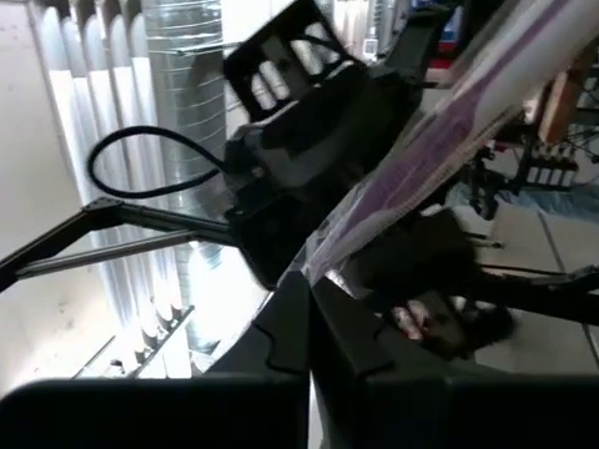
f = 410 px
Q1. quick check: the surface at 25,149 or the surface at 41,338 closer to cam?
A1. the surface at 25,149

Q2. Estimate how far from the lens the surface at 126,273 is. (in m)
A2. approx. 2.21m

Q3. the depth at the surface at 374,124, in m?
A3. approx. 0.19m

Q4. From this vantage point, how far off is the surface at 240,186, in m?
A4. approx. 0.23m

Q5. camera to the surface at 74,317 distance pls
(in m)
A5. approx. 2.52m

